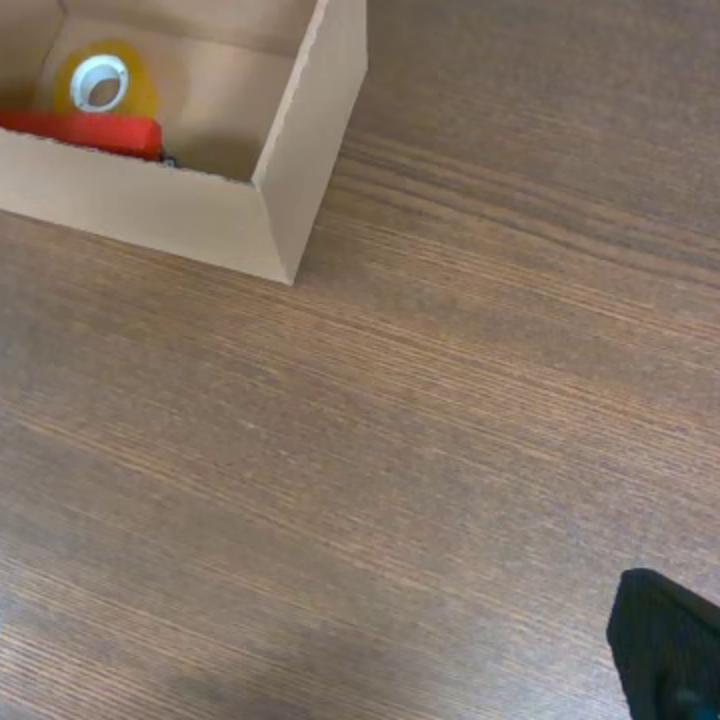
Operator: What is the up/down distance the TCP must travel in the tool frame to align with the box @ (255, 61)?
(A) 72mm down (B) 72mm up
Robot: B
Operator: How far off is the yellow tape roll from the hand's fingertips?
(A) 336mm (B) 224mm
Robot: A
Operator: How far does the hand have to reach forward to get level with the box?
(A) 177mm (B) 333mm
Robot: B
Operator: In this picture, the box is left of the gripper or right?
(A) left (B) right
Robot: A
